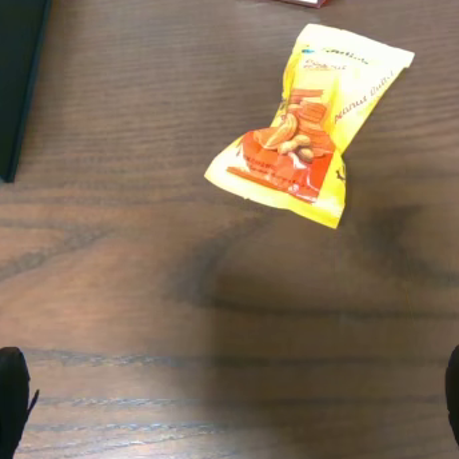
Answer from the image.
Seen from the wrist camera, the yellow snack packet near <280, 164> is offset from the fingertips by 2.2 cm to the right.
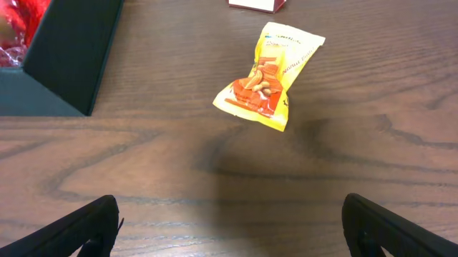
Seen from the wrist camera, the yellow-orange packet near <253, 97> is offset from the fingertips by 2.2 cm to the right.
